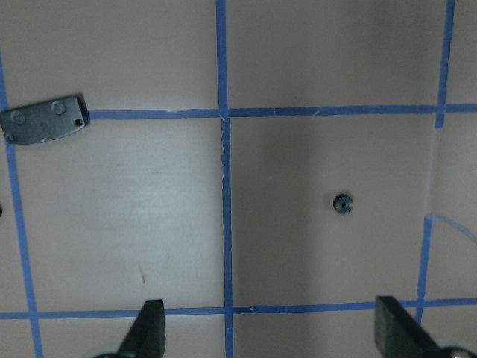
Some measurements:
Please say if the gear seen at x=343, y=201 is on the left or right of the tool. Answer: right
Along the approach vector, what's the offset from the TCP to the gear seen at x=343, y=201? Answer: approx. 9.6in
